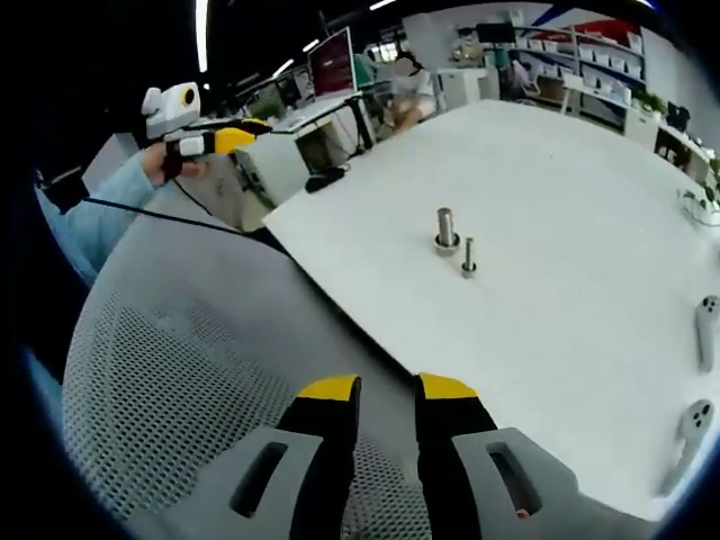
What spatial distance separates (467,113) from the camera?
759 mm

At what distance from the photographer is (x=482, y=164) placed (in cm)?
45.8

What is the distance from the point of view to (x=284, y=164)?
2.040 m

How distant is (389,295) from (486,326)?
0.423 ft

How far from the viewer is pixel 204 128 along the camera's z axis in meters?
0.225

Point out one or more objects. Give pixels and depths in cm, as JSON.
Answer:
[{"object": "bolt", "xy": [467, 258], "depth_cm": 27.3}, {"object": "stud", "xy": [446, 231], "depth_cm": 29.3}]

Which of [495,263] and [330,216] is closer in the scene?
[495,263]

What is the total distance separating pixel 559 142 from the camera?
1.541ft

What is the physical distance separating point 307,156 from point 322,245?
2.158 m

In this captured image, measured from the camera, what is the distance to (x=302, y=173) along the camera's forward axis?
7.177 feet

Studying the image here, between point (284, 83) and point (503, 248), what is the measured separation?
527.1cm

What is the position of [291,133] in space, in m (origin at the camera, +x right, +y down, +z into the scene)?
(-0.240, -0.388, 0.567)

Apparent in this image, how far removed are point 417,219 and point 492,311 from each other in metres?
0.202

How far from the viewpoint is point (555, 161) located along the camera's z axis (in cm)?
40.9

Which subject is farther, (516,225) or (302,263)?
(302,263)

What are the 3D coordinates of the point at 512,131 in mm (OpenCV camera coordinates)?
(428, -435, 564)

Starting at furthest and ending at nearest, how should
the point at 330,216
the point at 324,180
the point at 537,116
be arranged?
the point at 537,116 > the point at 324,180 > the point at 330,216

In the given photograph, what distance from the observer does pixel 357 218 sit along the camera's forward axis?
44.0 centimetres
